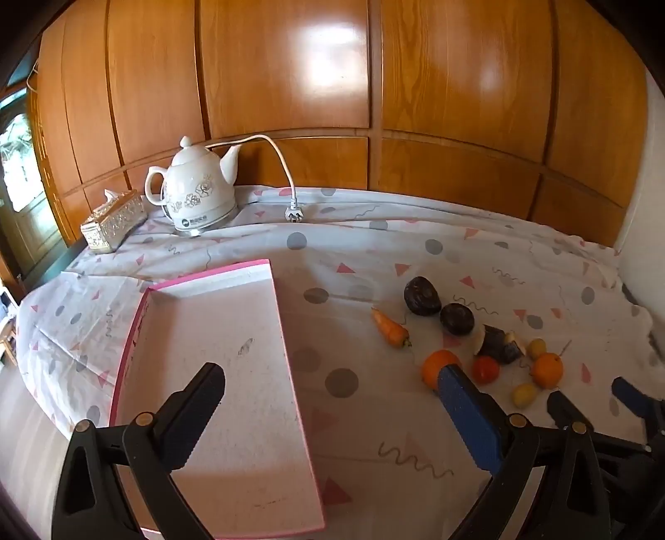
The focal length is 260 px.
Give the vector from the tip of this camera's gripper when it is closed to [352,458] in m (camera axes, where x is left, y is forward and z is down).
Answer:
(-0.017, 0.032, 0.094)

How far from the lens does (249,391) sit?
207mm

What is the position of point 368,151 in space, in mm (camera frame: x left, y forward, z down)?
(-75, 447, -271)

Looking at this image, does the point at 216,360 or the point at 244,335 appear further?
the point at 244,335

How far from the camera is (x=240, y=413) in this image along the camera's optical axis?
191 mm

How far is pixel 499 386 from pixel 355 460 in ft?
0.497

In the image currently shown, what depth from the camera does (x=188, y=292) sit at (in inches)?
11.94

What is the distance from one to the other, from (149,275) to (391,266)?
1.294 ft

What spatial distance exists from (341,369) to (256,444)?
101mm

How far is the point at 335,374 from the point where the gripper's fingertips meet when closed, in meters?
0.099

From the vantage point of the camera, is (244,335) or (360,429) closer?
(360,429)

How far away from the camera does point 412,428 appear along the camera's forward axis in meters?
0.178

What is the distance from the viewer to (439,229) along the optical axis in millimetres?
378

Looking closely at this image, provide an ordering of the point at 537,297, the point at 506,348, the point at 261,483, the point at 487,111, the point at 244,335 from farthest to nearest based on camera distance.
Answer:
the point at 487,111 > the point at 537,297 > the point at 244,335 > the point at 506,348 > the point at 261,483

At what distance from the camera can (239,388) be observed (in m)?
0.209

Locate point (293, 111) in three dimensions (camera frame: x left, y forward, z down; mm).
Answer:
(73, 413, -350)

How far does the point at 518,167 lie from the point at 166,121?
2.711ft

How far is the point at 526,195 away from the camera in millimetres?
406

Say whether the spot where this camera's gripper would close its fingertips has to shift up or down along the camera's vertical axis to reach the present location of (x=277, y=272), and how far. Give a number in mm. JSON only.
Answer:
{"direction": "up", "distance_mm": 57}

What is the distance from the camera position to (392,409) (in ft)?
0.630

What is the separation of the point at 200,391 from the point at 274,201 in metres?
0.490

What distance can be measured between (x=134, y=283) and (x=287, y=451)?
0.387m

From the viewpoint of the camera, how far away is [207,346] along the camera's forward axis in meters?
0.246

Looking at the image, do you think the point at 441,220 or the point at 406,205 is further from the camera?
the point at 406,205

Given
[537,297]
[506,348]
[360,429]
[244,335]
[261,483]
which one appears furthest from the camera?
[537,297]

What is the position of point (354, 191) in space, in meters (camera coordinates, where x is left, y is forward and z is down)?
(-0.048, 0.479, -0.193)

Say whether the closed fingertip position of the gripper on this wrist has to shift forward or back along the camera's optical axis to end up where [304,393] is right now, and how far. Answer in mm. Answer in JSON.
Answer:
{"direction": "forward", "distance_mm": 76}
